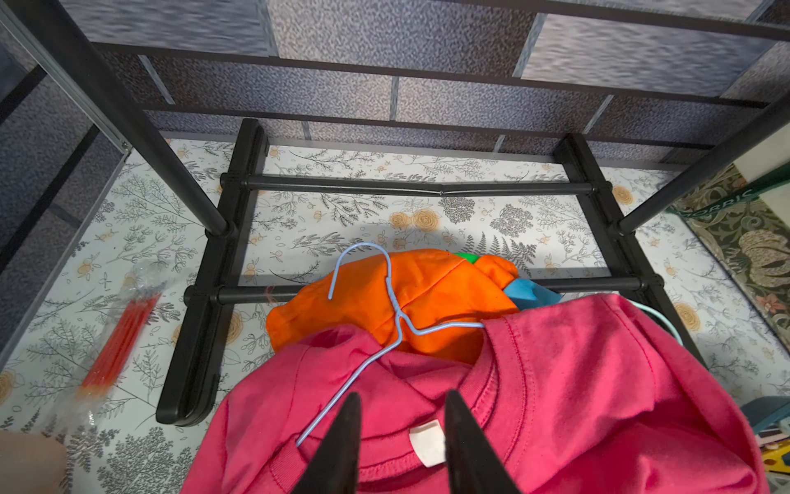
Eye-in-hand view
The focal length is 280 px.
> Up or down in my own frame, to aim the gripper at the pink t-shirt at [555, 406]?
down
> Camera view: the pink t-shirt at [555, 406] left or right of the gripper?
right
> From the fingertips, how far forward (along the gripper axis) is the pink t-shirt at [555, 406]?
around 6.8 cm
